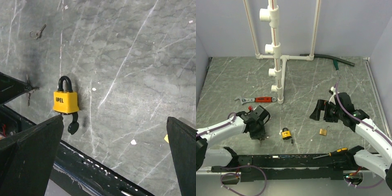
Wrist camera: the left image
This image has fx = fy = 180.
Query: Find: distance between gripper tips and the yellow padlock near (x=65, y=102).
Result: 173 mm
